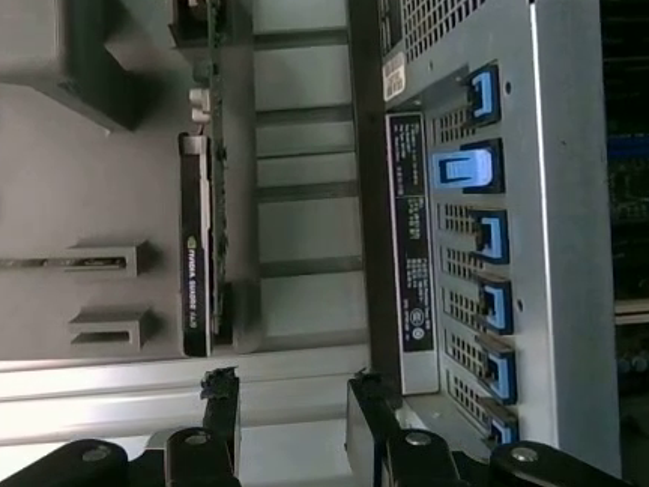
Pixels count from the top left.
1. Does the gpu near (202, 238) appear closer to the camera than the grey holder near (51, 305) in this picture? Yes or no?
yes
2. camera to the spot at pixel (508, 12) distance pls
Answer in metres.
0.158 metres
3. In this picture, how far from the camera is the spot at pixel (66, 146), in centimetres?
29.0 centimetres
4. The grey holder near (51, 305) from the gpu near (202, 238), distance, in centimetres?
11.8 centimetres
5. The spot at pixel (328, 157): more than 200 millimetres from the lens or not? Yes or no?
yes
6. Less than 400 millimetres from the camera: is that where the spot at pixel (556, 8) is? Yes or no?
yes
